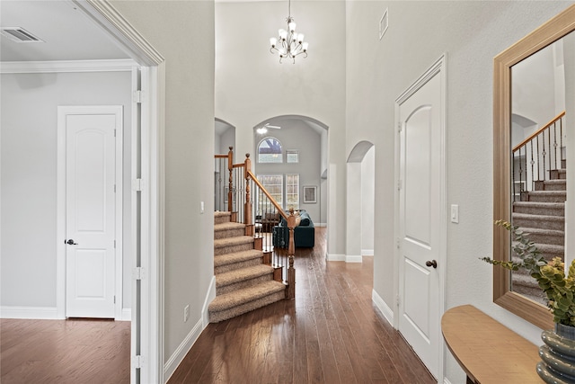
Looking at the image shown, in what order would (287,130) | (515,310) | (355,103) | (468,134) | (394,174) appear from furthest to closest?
(287,130) > (355,103) > (394,174) > (468,134) > (515,310)

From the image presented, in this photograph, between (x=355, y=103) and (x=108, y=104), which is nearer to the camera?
(x=108, y=104)

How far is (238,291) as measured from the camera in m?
3.81

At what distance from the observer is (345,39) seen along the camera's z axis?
6.53 m

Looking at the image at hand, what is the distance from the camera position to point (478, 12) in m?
1.77

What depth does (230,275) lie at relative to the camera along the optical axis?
3914 millimetres

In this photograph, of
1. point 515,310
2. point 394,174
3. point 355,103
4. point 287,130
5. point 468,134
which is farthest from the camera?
point 287,130

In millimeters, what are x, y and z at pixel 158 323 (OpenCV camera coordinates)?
(-942, 959, 2129)

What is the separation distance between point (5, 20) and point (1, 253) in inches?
103

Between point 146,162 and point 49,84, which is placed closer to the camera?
point 146,162

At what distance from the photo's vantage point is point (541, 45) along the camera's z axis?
50.1 inches

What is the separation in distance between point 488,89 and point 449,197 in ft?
2.53

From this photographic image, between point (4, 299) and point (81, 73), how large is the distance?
9.31ft

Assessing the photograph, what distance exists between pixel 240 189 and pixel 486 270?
13.7 ft

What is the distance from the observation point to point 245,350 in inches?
109

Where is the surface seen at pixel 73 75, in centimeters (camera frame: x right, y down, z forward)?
(-253, -137, 344)

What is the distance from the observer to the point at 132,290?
2.13 m

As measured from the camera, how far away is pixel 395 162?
10.5 feet

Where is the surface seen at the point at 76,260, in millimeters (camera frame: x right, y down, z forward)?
(-2472, 801, 3418)

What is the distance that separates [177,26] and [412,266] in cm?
304

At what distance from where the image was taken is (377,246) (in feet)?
12.9

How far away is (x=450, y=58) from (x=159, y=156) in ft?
7.39

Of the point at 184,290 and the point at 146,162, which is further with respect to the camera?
the point at 184,290
